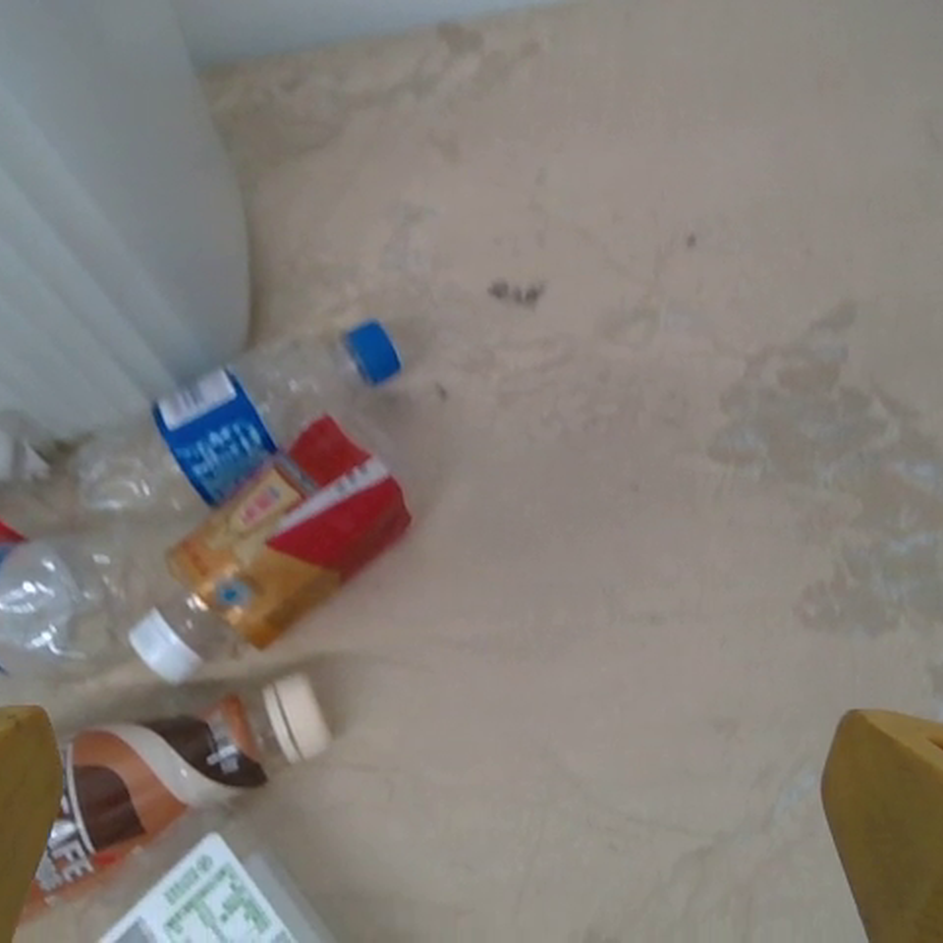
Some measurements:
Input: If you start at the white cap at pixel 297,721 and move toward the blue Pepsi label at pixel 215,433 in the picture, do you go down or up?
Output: up
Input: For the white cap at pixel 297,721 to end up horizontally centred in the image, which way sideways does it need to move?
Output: right
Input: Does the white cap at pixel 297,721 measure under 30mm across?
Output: yes
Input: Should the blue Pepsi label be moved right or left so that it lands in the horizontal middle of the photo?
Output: right
